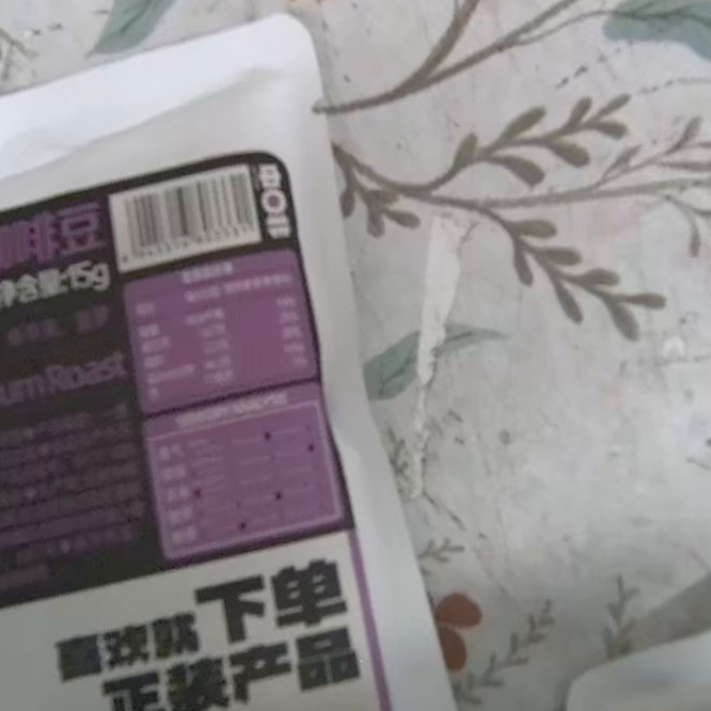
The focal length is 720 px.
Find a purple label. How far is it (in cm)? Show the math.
Pixel: (223, 329)
Edge pixels: (134, 346), (307, 312)
Size in pixels = sqrt((307 - 134)**2 + (346 - 312)**2) = 176 px
True size ~ 2.5 cm
Distance = focal length * true size / size in pixels = 720 * 2.5 / 176 = 10.2 cm
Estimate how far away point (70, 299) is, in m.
0.10
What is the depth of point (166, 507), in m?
0.10
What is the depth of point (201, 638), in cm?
9.9
